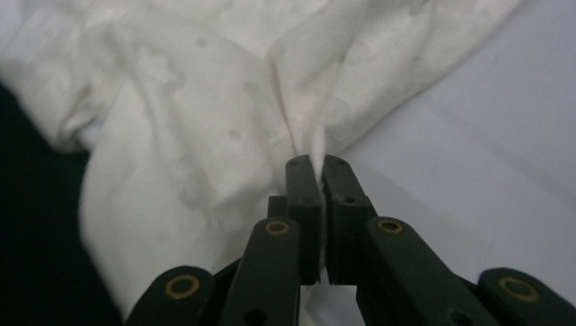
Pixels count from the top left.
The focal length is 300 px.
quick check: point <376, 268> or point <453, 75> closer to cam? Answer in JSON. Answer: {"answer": "point <376, 268>"}
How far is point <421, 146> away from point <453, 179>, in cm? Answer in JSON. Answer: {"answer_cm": 2.0}
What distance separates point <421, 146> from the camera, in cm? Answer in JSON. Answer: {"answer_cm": 13.6}
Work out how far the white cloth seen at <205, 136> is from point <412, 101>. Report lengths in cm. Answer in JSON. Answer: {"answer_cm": 9.1}
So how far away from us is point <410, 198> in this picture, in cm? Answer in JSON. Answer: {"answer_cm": 13.0}
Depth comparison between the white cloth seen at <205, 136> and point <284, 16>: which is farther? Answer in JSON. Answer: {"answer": "point <284, 16>"}
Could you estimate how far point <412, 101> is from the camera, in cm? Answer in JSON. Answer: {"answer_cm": 13.1}
